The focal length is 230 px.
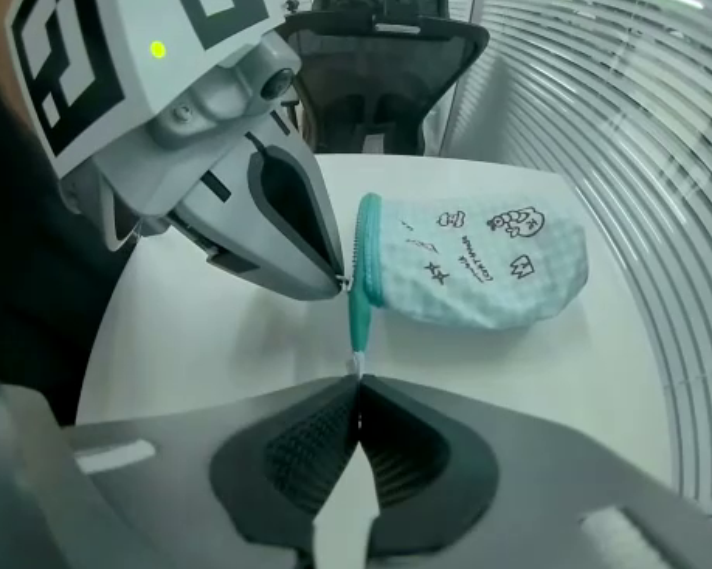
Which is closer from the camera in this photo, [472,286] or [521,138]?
[472,286]

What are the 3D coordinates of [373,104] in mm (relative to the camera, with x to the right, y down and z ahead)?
(52, -558, 610)

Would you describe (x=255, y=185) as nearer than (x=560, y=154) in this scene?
Yes

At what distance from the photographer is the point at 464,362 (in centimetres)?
17.2

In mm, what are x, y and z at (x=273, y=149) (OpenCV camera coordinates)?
(-43, -68, 105)

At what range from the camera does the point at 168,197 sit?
2.42 inches

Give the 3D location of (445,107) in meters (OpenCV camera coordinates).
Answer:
(0.351, -0.680, 0.731)

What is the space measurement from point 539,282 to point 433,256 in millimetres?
81

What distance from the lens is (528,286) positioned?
146 millimetres

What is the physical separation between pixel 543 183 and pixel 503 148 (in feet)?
0.984

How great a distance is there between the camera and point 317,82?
506mm

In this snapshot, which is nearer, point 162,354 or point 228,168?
point 228,168

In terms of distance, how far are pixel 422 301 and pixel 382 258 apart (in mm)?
38

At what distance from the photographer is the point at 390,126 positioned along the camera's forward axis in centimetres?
69.4

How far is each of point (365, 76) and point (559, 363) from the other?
0.731 metres

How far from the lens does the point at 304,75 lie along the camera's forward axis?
18.52 inches

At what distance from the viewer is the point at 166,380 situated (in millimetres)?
162

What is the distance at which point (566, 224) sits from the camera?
141 millimetres

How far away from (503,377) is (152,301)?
0.324 meters

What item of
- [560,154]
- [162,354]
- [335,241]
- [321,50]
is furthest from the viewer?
[321,50]

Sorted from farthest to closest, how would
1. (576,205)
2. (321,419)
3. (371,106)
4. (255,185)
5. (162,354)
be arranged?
(371,106)
(576,205)
(162,354)
(255,185)
(321,419)

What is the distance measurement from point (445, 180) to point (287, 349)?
0.273 m

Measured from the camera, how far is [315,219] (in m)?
0.134
